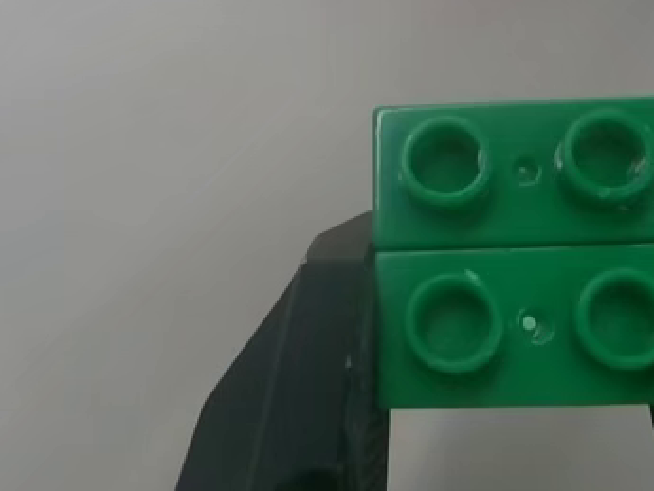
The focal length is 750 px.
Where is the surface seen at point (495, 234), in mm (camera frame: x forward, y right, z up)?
(80, 18, 1)

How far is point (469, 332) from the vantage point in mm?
77

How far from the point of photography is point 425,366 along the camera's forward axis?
7.7 cm

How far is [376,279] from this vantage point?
0.266ft

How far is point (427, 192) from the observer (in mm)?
80

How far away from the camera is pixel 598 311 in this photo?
0.075 metres

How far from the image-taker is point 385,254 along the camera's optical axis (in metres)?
0.081

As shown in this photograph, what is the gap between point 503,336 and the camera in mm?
75

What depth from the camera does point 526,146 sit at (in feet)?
0.264

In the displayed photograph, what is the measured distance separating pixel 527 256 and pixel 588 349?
0.038 ft

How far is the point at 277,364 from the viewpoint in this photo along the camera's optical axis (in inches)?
2.71

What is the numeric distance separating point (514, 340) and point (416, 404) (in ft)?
0.039

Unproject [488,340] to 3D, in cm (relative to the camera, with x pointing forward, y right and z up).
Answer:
(7.5, 1.6, -1.0)

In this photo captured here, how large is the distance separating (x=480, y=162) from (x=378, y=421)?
0.029 m

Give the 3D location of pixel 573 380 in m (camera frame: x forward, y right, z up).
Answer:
(0.074, 0.025, -0.014)

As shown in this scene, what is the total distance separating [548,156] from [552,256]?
11mm
